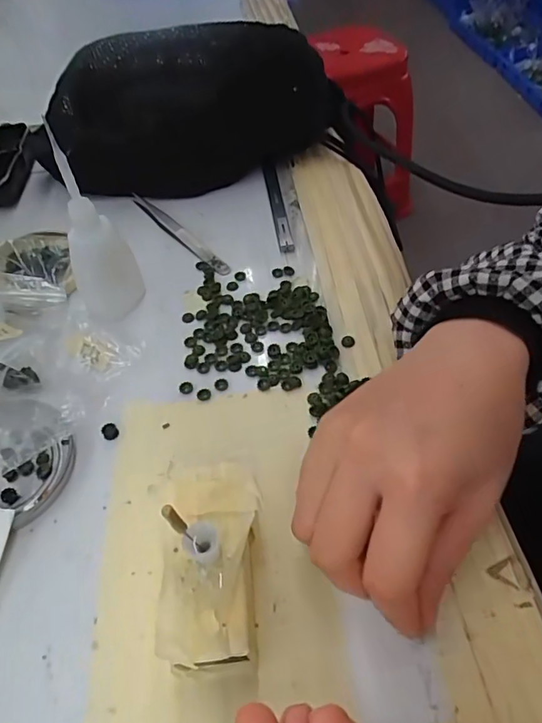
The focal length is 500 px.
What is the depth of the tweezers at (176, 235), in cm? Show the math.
Edge pixels: (133, 195), (228, 274)
True size across the view ≈ 9.7 cm
Size in pixels = √((228 − 133)² + (274 − 195)²) = 124 px
Distance from the camera = focal length × true size / size in pixels = 500 × 9.7 / 124 = 39.1 cm
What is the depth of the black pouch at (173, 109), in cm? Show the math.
Edge pixels: (50, 130), (332, 92)
True size across the view ≈ 23.4 cm
Size in pixels = √((332 − 50)² + (130 − 92)²) = 285 px
Distance from the camera = focal length × true size / size in pixels = 500 × 23.4 / 285 = 41.1 cm
